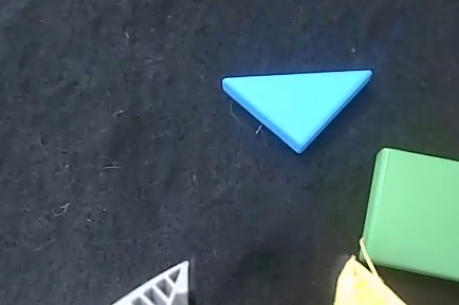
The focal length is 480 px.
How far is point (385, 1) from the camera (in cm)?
16.4
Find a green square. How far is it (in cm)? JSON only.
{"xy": [432, 214], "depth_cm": 14.2}
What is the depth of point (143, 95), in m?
0.165
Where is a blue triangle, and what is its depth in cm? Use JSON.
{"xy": [299, 105], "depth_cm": 15.3}
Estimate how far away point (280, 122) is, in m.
0.153
